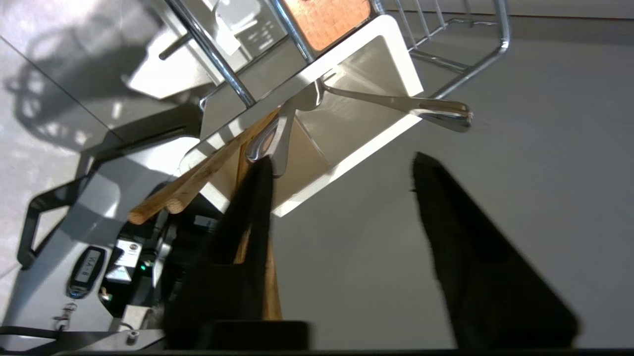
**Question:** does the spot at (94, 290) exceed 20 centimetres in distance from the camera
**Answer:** Yep

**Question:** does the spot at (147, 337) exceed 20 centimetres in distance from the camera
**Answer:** Yep

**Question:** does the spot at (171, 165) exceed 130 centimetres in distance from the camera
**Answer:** Nope

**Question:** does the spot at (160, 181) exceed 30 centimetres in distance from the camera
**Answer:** Yep

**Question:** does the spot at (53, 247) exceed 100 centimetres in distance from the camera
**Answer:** Nope

